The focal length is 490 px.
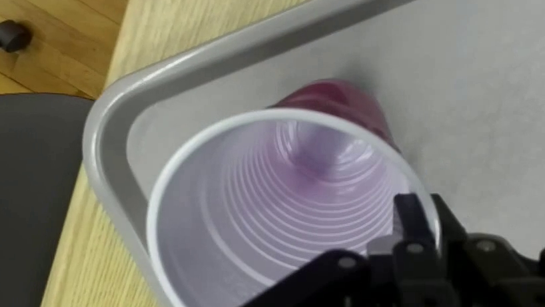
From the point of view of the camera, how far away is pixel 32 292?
2.458 ft

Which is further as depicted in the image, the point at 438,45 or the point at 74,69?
the point at 74,69

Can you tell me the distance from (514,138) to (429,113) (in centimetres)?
5.1

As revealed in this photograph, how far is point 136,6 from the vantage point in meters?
0.292

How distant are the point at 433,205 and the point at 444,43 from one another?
5.78 inches

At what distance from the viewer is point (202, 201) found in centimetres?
18.4

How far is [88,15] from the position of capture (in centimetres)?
107.0

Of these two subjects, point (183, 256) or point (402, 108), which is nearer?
point (183, 256)

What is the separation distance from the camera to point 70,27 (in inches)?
42.72

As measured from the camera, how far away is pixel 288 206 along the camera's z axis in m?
0.221

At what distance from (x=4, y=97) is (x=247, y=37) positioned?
0.502 meters

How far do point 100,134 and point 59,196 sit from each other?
0.430 meters

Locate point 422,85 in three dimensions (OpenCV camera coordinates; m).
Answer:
(0.084, -0.038, 0.268)

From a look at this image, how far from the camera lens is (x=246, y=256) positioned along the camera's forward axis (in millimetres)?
194

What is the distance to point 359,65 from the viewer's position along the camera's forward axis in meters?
0.272

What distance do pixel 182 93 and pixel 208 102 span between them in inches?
0.64

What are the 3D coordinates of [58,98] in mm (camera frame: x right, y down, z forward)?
(-257, -66, 633)

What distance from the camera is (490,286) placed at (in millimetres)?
101

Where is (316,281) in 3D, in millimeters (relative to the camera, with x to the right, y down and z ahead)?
(10, 29, 110)

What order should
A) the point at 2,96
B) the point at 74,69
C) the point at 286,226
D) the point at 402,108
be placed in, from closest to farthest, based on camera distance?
1. the point at 286,226
2. the point at 402,108
3. the point at 2,96
4. the point at 74,69

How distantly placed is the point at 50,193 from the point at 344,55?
54.4 centimetres

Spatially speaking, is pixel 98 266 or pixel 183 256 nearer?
pixel 183 256

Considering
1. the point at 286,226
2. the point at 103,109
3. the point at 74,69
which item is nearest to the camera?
the point at 286,226
